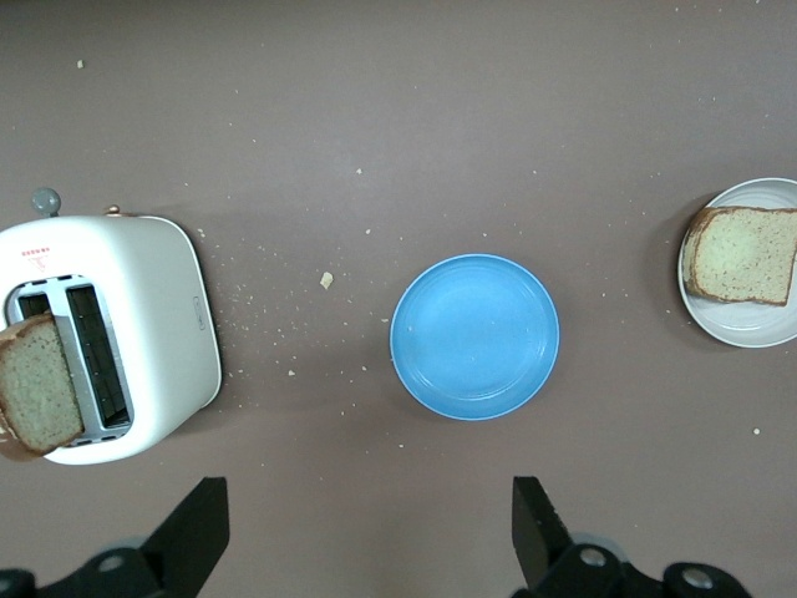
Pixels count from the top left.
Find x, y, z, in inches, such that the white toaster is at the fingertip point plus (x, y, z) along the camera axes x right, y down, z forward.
(-8.6, -1.7, 10.2)

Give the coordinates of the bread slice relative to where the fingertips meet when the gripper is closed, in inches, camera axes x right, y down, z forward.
(-11.1, 0.6, 8.7)

